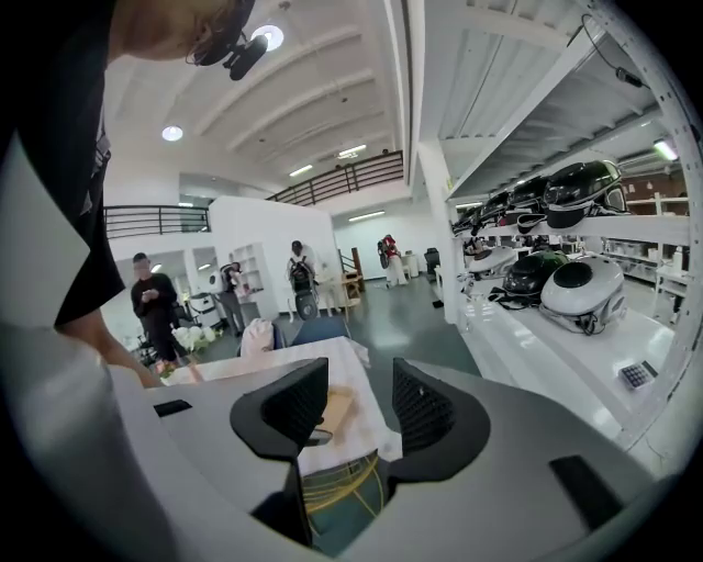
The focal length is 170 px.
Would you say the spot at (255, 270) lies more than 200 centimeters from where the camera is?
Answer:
Yes
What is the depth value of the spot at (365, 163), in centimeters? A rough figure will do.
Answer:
The spot at (365, 163) sits about 388 centimeters away.
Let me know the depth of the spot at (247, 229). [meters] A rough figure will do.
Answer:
Estimated at 3.38 meters.
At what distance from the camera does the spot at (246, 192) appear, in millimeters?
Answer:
Around 5562 millimeters.
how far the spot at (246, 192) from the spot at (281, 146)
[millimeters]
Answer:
Looks like 2303 millimeters.
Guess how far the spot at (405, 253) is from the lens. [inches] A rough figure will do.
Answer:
203 inches from the camera.
